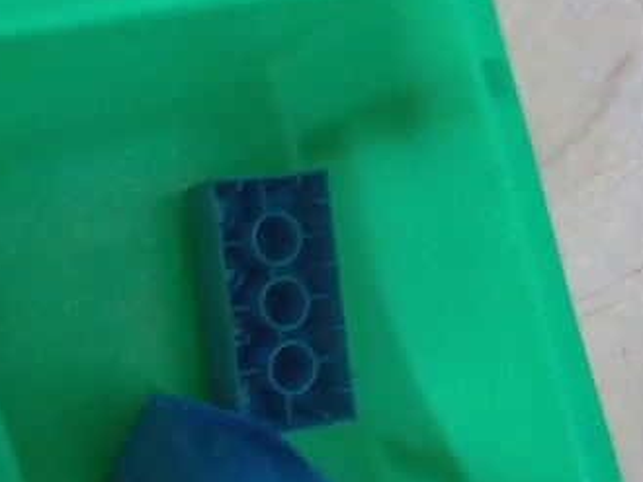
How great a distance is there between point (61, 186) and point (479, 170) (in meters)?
0.099

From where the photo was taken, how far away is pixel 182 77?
18.0cm

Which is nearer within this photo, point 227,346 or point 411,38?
point 411,38

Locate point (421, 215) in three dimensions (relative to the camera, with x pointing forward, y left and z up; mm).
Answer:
(176, -22, 5)

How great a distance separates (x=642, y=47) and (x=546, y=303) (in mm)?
163

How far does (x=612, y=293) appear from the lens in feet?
0.892

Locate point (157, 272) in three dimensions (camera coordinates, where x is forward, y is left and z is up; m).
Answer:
(0.196, 0.043, -0.008)

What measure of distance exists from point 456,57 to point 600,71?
13.9 centimetres

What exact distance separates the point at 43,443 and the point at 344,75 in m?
0.115

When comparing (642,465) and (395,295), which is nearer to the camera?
(395,295)

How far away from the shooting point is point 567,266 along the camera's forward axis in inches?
10.38

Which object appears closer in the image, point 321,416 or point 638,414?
point 321,416

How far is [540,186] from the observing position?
6.25 inches

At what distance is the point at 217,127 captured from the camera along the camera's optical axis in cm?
20.7

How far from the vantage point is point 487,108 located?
154mm

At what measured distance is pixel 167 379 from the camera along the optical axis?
0.194 metres

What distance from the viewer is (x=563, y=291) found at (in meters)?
0.160
